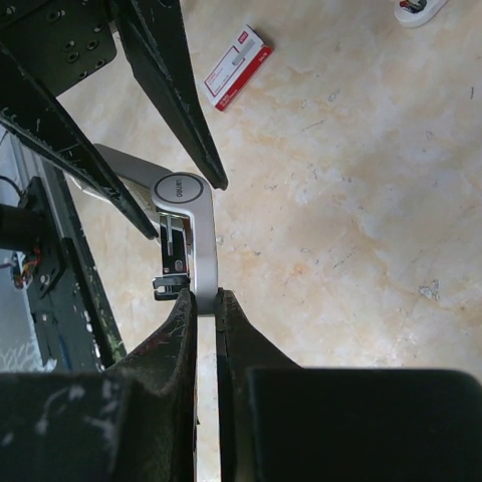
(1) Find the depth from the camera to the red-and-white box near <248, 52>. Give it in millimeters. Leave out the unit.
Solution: 337
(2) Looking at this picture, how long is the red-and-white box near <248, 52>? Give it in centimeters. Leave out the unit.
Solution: 6.7
